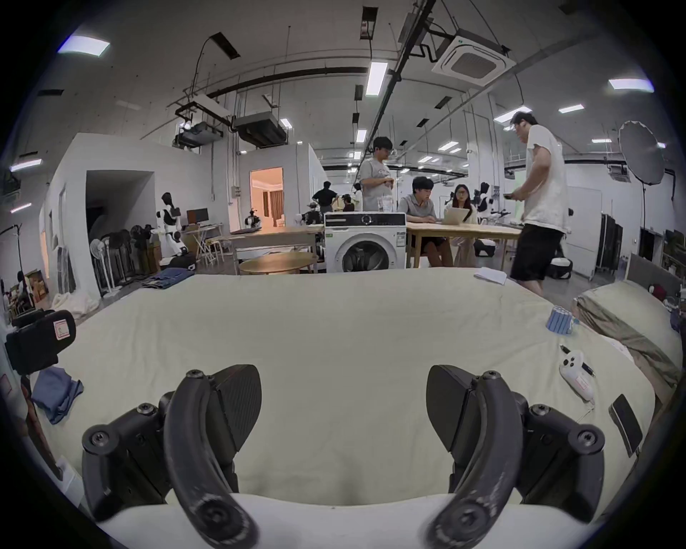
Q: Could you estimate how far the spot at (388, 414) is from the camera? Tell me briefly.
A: I'd say 0.26 m.
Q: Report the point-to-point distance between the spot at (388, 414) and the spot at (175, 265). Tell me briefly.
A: I get 3.92 m.
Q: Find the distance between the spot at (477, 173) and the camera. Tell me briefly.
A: Roughly 4.98 m from the viewpoint.
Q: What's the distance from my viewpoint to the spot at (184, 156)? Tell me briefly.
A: That's 3.81 m.
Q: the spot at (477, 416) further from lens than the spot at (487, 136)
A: Nope.
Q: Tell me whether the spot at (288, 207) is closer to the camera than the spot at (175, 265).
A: Nope.
